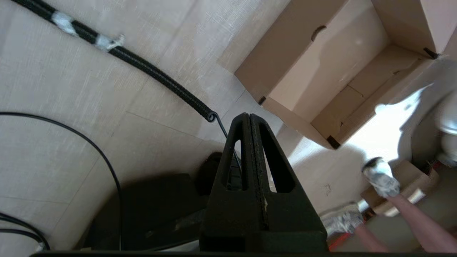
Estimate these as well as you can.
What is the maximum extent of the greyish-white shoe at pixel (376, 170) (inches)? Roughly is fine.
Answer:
Around 7in long.
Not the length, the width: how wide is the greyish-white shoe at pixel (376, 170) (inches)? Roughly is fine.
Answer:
Looks like 4in.
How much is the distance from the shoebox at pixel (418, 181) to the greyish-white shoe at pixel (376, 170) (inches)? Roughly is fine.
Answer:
I get 7in.
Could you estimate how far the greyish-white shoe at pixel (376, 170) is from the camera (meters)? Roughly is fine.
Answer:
Approximately 0.93m.
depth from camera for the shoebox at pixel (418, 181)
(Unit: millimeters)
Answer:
Its depth is about 941mm.
